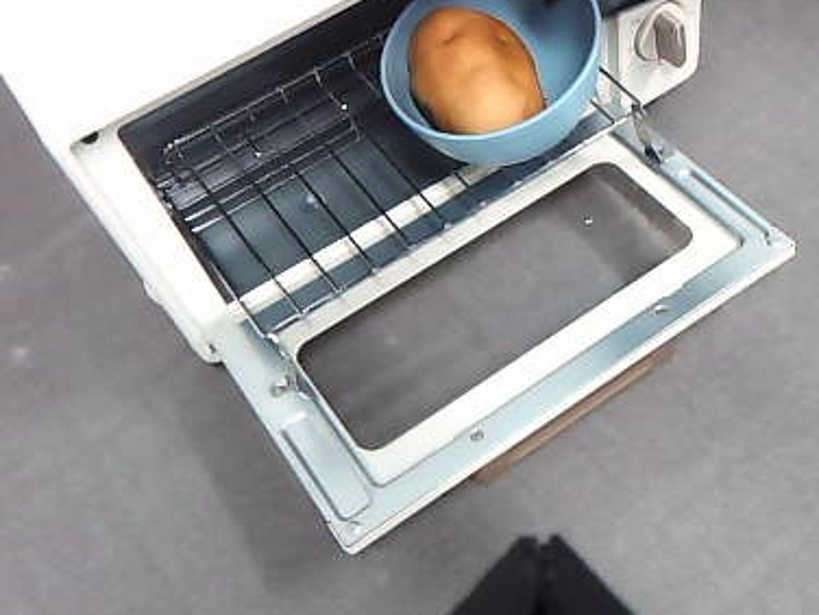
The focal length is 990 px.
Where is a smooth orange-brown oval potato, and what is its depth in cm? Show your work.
Position in the image: (475, 83)
Endpoints: (454, 6), (488, 130)
Size in the image = √((488 − 454)² + (130 − 6)²) = 129 px
True size ≈ 7.4 cm
Distance = focal length × true size / size in the image = 990 × 7.4 / 129 = 56.8 cm
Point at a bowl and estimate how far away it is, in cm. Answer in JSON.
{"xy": [558, 31], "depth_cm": 55.8}
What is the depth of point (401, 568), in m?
0.515
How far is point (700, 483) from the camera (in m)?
0.523
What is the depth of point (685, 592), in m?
0.492
